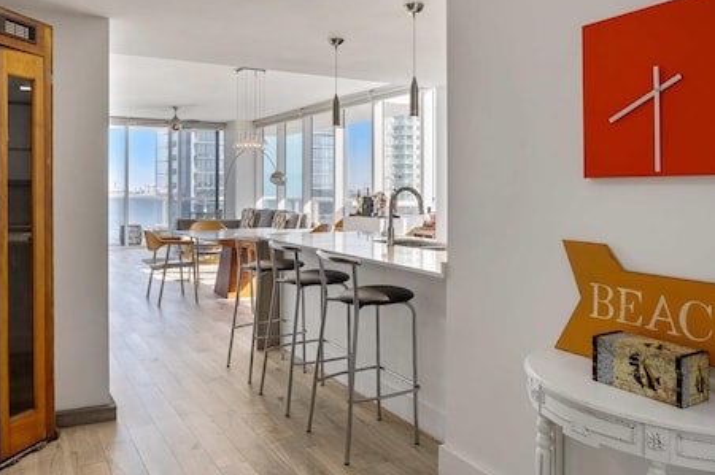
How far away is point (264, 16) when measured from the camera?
3.50 meters

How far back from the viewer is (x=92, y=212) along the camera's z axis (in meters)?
3.43

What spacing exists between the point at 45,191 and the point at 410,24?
7.88 feet

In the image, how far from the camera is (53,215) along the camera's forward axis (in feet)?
10.5

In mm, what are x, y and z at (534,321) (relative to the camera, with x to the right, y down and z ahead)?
(675, 320, 2399)

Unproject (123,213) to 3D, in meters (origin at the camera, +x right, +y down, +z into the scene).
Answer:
(-4.71, -0.48, 11.63)

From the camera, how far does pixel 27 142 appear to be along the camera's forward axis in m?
2.90

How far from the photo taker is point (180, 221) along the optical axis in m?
9.76

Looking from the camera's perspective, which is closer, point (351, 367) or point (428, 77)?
point (351, 367)

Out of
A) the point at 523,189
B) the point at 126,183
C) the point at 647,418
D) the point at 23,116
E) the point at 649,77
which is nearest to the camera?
the point at 647,418

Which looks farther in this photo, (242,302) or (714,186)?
(242,302)

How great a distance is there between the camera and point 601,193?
2124mm

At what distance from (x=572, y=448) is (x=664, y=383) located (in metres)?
0.69

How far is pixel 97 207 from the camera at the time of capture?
3451 mm

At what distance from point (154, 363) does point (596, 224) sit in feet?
11.6

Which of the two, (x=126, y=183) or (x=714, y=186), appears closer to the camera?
(x=714, y=186)

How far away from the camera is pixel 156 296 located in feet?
23.7

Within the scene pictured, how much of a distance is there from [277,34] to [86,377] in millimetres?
2468

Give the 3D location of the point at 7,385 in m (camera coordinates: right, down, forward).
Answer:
(-1.72, 0.72, 2.83)

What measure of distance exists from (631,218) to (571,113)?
1.43 ft

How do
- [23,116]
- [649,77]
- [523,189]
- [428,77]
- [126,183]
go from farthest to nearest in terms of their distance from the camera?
[126,183] > [428,77] > [23,116] > [523,189] > [649,77]

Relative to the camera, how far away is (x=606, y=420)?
5.46 ft

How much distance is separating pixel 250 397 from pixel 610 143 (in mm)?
2737
